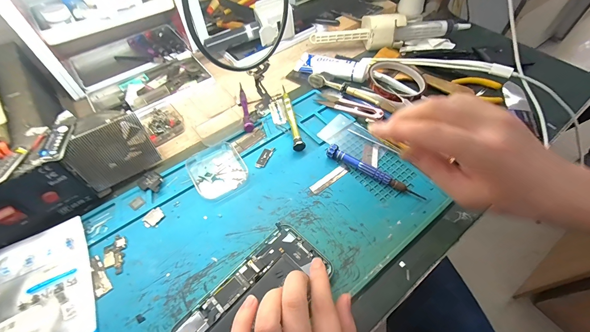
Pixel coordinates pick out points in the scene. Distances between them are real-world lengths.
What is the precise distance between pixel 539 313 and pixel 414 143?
43.78 inches

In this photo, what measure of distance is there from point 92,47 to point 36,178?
13.26 inches

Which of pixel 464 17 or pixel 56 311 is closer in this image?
pixel 56 311

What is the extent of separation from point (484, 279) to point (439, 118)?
1.068 meters

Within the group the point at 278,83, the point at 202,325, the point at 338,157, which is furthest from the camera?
the point at 278,83

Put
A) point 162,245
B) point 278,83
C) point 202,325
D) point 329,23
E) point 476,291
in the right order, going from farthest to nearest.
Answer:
point 476,291
point 329,23
point 278,83
point 162,245
point 202,325

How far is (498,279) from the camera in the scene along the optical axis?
3.207 ft

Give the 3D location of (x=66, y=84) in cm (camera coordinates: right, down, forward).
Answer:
(-33.4, -11.9, 40.9)

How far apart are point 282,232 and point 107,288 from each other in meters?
0.178

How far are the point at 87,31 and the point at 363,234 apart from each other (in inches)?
17.70

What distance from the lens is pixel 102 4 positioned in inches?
15.15

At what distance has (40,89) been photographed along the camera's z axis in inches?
14.24

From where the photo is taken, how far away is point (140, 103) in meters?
0.422

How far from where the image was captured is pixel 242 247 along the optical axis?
29.6 cm

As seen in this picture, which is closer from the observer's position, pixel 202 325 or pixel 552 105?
pixel 202 325

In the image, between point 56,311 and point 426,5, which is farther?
point 426,5

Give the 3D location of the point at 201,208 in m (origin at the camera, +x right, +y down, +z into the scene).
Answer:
(-0.108, 0.048, 0.322)

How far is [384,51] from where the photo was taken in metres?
0.474

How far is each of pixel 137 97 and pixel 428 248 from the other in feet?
1.463

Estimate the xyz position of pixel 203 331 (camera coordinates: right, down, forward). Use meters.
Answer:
(-0.081, 0.146, 0.246)

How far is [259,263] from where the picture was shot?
28.0 cm

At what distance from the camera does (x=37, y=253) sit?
0.288 metres

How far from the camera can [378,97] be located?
1.324 ft
